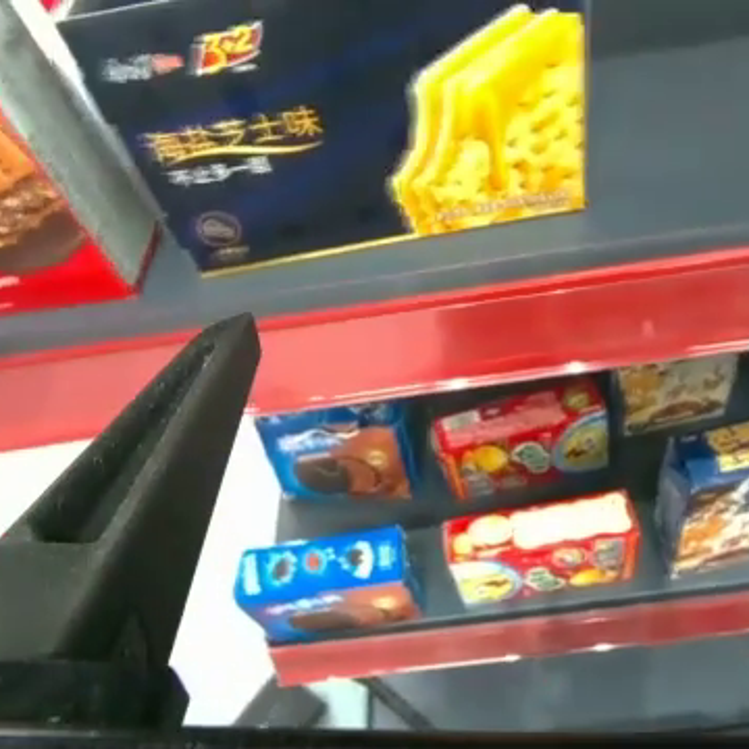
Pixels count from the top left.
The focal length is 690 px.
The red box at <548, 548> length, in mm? 150 millimeters
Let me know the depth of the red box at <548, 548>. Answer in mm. 542 millimeters
